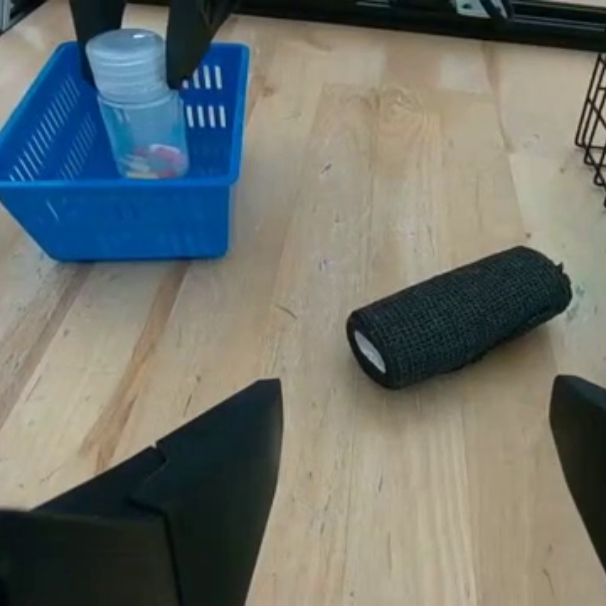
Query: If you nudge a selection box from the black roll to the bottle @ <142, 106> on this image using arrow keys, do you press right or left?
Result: left
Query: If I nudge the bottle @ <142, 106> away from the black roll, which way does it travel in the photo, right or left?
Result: left
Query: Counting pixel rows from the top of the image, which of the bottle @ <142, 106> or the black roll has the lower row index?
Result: the bottle
